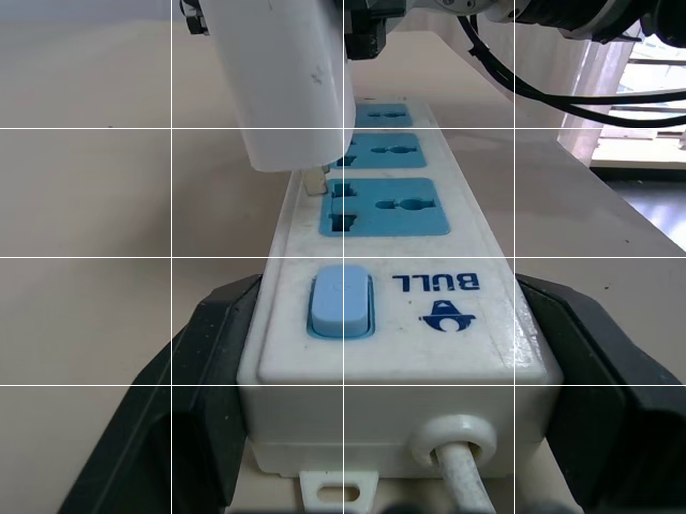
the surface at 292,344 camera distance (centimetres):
8
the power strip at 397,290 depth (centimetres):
9
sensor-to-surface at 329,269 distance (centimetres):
9
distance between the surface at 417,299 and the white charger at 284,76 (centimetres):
5
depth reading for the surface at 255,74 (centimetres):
8
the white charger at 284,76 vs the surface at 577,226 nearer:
white charger at 284,76
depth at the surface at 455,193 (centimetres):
13
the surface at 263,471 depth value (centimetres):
9
